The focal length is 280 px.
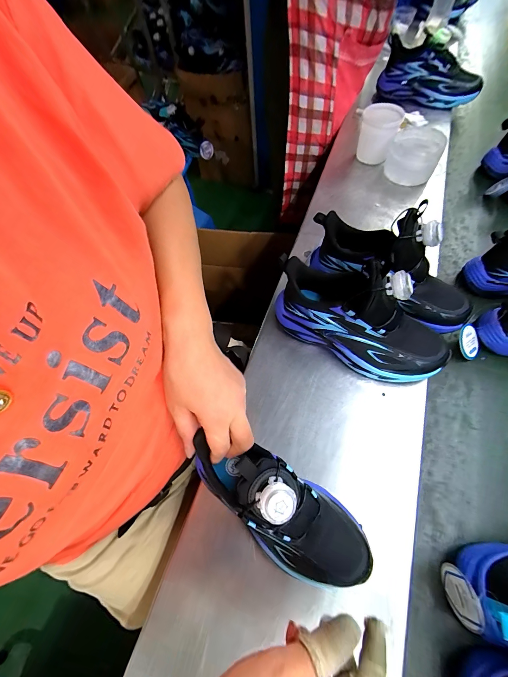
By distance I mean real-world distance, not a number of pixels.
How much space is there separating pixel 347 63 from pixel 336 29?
0.073m

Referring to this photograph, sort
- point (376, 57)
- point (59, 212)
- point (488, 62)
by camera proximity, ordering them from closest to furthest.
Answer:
point (59, 212) → point (376, 57) → point (488, 62)

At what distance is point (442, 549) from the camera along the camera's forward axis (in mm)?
308

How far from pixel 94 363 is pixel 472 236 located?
0.630 meters

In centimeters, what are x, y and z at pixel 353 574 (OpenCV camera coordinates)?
(9.1, 21.7, 25.7)

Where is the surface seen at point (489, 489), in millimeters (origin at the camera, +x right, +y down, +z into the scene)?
(273, 175, 326)

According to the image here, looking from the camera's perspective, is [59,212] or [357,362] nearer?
[59,212]

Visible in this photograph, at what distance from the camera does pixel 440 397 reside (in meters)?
0.381

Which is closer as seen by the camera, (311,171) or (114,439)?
(114,439)

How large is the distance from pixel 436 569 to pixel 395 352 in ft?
0.776

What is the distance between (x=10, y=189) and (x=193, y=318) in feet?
0.504

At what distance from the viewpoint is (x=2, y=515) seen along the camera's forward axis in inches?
5.50

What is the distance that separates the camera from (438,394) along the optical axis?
383mm

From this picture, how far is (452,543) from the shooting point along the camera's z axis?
0.310 metres

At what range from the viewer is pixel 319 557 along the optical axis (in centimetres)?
25.9

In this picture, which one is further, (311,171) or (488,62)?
(488,62)

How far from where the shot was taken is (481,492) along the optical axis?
1.070 feet

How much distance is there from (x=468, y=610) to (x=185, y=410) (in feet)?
1.063

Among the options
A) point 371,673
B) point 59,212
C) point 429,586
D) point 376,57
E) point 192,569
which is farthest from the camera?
point 376,57

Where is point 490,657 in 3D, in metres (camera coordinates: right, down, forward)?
(0.215, 0.290, 0.255)

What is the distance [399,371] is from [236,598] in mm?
336

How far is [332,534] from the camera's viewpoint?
263 millimetres

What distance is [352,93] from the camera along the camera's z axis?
68.5cm
